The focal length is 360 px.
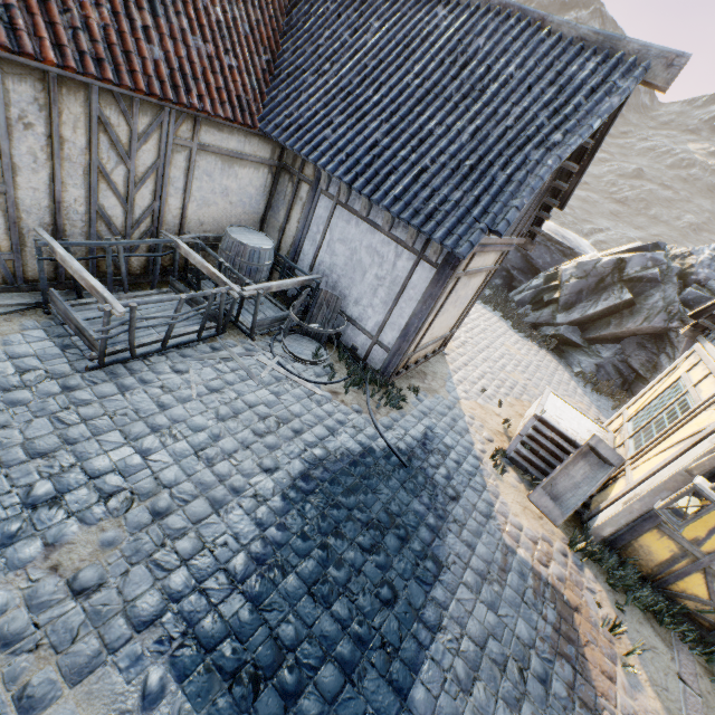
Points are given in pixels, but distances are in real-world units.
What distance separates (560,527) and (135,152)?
28.4 ft

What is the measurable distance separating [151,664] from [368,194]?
5.61 meters

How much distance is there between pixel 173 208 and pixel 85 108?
1715 millimetres

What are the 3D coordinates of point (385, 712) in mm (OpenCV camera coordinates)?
(249, 3101, 3125)

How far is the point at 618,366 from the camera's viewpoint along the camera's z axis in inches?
477

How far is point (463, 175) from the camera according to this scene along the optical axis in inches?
197

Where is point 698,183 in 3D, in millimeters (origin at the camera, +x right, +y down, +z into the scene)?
(57580, -29308, 60312)

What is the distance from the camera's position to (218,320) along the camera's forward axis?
18.9ft

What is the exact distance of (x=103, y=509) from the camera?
3.44 meters

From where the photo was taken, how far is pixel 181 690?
2.73 metres

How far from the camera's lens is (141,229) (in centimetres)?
582

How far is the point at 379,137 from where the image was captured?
18.1 feet

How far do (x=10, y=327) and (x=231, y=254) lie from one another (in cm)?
328

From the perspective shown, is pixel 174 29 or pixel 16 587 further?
pixel 174 29

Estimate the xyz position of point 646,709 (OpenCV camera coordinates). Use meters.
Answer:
(3.30, 4.02, 4.08)

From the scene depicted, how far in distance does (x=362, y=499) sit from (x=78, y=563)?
9.74 ft

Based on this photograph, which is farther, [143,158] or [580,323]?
[580,323]

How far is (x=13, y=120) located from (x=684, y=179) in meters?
86.0

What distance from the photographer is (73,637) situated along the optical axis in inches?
107

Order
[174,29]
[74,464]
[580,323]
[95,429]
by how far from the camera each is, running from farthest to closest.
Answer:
[580,323] > [174,29] > [95,429] > [74,464]

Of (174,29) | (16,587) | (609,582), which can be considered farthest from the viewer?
(609,582)

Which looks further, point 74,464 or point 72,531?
point 74,464

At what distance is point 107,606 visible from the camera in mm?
2930
